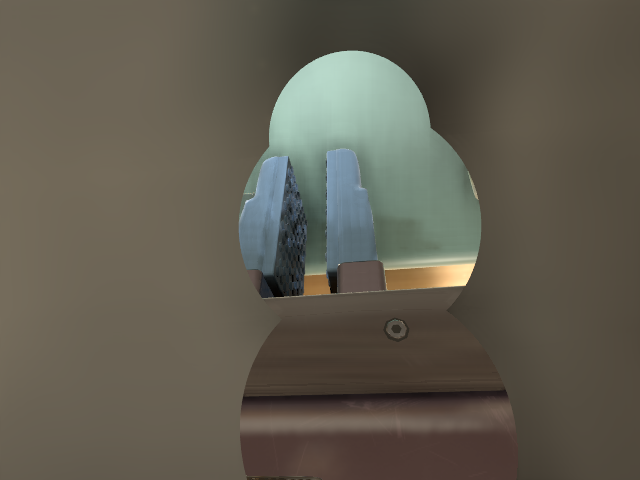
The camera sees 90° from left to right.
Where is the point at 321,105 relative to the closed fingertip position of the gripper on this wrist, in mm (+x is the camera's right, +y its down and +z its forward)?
(2, -37, 4)

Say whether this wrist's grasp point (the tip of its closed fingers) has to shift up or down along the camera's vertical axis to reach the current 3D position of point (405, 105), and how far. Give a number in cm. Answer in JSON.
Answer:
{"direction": "up", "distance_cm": 3.6}

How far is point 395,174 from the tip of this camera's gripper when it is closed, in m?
0.037

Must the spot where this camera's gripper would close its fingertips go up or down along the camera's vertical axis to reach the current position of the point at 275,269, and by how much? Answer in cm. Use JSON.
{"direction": "down", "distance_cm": 2.8}

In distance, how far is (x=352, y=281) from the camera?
0.250ft

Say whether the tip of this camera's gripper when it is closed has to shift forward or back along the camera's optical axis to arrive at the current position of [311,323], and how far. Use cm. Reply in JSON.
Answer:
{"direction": "back", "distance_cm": 6.5}

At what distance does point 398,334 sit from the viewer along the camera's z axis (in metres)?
0.061

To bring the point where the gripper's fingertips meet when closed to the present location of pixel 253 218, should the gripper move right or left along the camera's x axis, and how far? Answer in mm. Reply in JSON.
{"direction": "left", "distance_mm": 18}

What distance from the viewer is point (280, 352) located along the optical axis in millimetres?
62

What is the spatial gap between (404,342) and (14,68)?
61mm

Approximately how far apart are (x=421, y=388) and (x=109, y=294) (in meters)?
0.052

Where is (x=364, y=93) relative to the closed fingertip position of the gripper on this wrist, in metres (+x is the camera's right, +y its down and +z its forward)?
(0.020, -0.040, 0.002)

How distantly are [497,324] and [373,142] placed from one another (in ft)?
0.422

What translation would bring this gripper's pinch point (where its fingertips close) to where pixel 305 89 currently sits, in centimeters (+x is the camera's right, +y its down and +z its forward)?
(-0.4, -4.3, 0.3)

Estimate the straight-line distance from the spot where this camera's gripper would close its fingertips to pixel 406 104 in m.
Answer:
0.052

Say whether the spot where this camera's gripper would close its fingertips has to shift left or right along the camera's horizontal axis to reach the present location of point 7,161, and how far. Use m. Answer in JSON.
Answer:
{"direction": "left", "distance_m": 0.018}

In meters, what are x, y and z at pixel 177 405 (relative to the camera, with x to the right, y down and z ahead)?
(-0.008, 0.009, 0.018)

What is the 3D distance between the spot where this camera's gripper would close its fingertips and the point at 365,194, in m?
0.037

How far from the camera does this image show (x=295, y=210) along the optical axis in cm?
11.8

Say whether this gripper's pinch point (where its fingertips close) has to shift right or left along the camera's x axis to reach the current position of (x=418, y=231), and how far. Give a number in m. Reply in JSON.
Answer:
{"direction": "right", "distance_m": 0.047}
